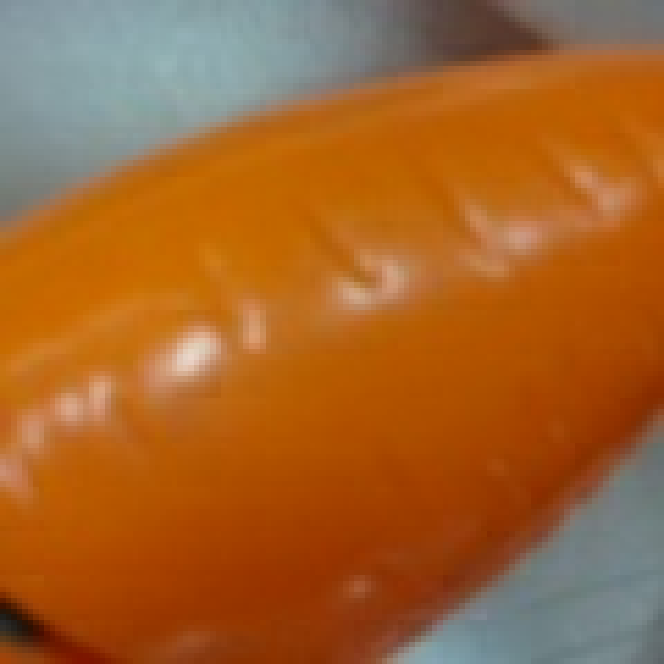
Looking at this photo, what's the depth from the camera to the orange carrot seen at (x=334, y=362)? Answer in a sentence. That's 4.8 centimeters.
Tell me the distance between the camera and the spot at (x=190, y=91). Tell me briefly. Roughly 7.7 centimeters from the viewpoint.
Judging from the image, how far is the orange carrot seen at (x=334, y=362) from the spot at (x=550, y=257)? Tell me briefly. roughly 1.5 centimeters
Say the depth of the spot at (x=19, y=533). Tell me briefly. Maybe 4.7 centimeters.
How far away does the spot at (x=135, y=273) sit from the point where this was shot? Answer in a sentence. I'd estimate 4.9 centimeters.
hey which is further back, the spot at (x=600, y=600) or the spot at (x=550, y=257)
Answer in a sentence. I think the spot at (x=600, y=600).
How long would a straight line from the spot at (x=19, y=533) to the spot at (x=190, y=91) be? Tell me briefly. roughly 4.5 centimeters
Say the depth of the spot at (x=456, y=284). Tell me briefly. Maybe 5.0 centimeters.
